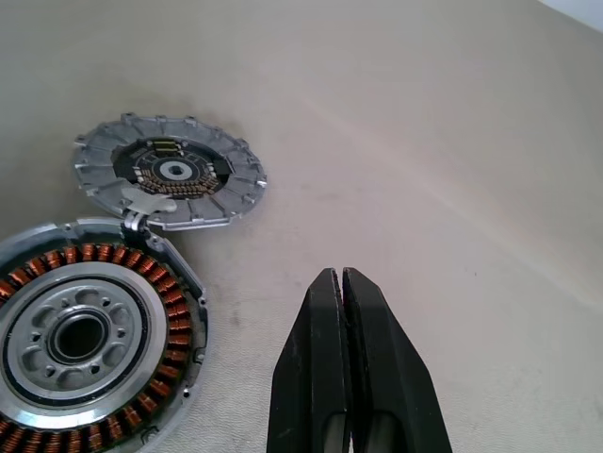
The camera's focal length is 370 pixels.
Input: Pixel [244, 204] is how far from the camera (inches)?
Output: Estimated at 7.3 in.
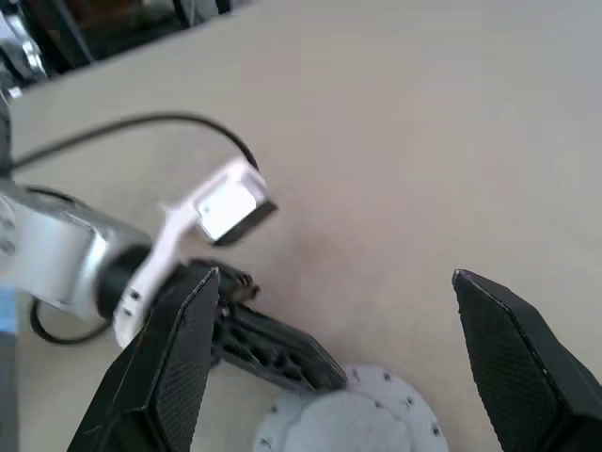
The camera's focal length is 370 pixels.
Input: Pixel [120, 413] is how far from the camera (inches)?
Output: Estimated at 2.3 in.
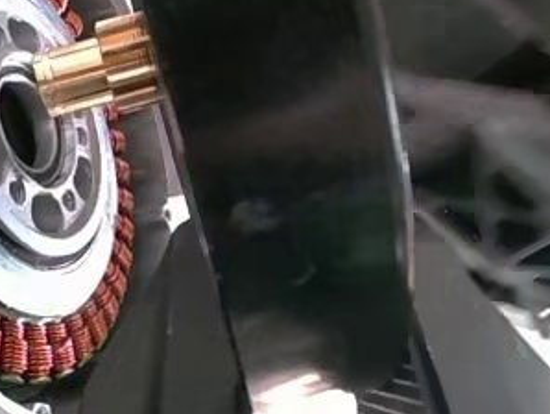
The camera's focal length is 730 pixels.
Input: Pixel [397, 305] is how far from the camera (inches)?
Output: Estimated at 2.5 in.
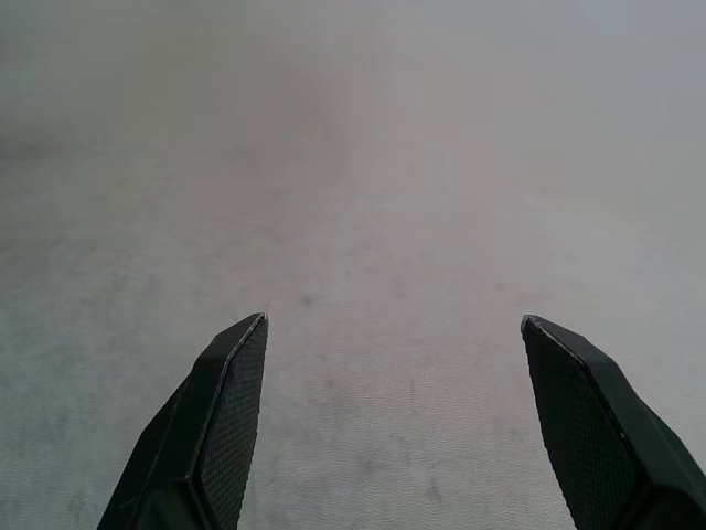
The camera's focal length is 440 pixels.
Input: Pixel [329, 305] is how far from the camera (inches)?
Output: Estimated at 7.1 in.
